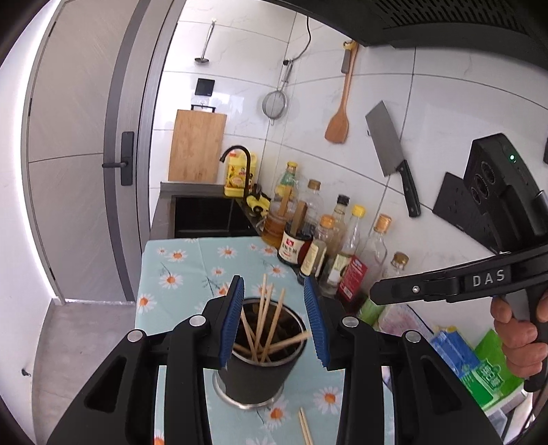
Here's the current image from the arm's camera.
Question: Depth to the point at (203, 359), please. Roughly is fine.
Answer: roughly 6cm

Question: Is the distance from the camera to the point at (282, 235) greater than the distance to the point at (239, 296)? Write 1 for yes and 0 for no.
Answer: 1

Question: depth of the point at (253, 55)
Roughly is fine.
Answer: roughly 84cm

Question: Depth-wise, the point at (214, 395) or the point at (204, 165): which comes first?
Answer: the point at (214, 395)

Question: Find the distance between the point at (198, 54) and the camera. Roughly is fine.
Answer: roughly 74cm

